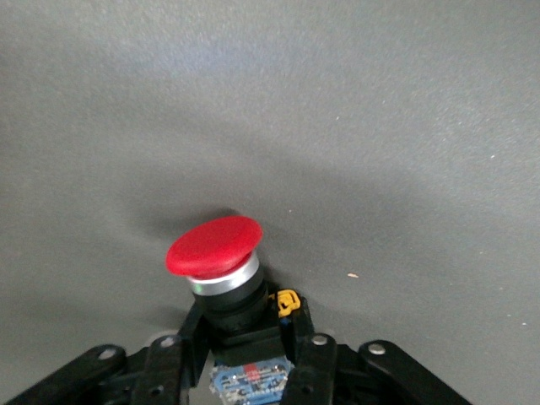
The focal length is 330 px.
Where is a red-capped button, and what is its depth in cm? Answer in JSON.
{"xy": [213, 249], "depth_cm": 12.1}
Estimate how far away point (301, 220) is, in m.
0.141
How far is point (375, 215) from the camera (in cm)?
14.2
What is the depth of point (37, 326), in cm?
15.2
